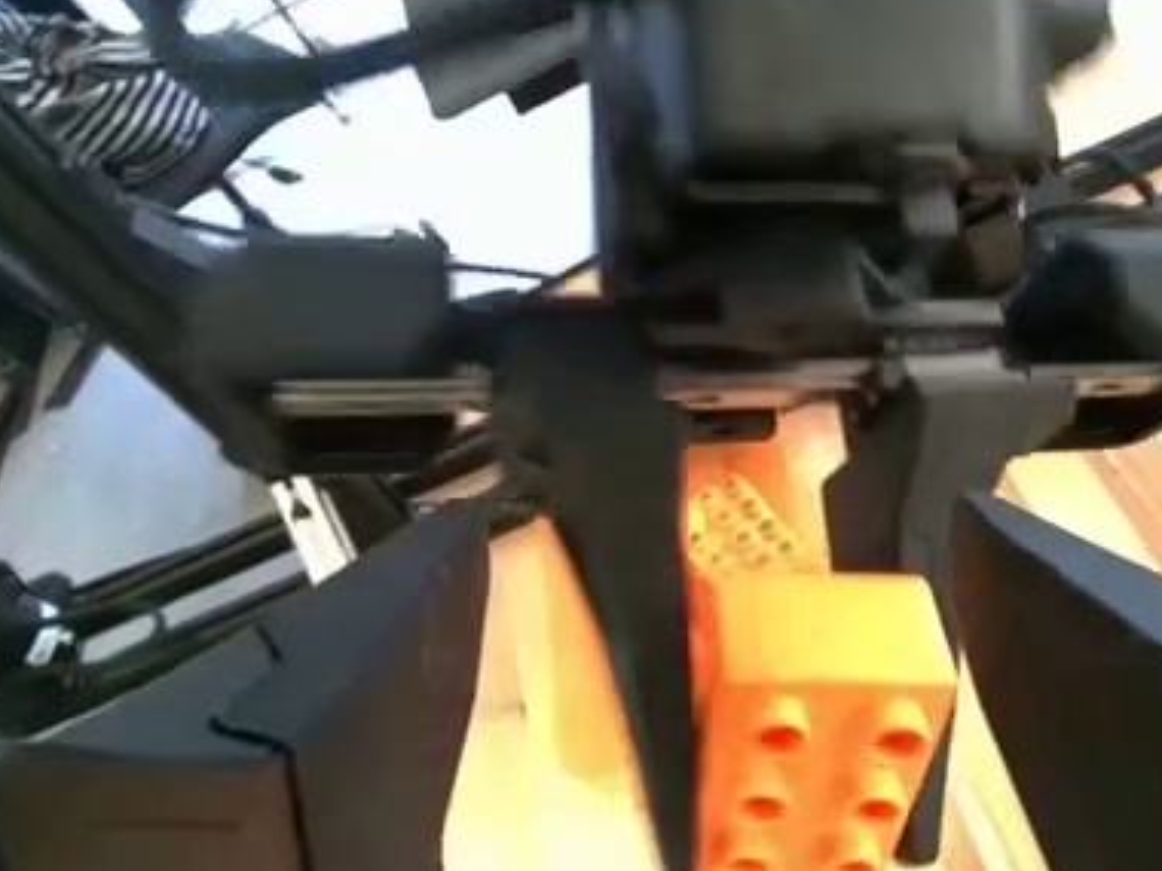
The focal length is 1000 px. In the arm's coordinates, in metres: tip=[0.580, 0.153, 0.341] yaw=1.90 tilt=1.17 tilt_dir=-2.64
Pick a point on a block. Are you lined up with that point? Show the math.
Block: pixel (814, 710)
Going straight down, the gripper lands at: (804, 660)
Gap right in the image ≈ -0.001 m
Gap up in the image ≈ -0.005 m
Image right, in the arm's axes = (cos(yaw), sin(yaw)) = (cos(1.90), sin(1.90)) = (-0.323, 0.946)
Image up, in the arm's axes = (-sin(yaw), cos(yaw)) = (-0.946, -0.323)
Move = gap right · image right + gap up · image up = -0.001 · (-0.323, 0.946) + (-0.005) · (-0.946, -0.323) = (0.005, 0.001) m
New position = tip + move = (0.580, 0.153) + (0.005, 0.001) = (0.585, 0.154) m
Distance to move = √(0.005² + 0.001²) = 0.005 m
Lined up (within 0.02 m)? 0.005 < 0.02, so yes
